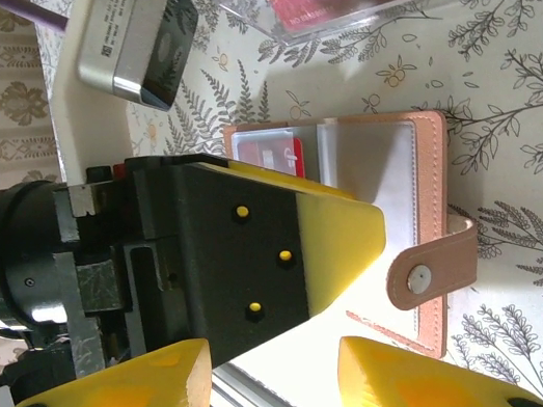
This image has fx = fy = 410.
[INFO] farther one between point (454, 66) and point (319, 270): point (454, 66)
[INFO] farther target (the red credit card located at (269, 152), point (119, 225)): the red credit card located at (269, 152)
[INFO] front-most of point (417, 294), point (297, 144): point (417, 294)
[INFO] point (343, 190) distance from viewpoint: 0.20 metres
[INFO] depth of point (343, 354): 0.09 metres
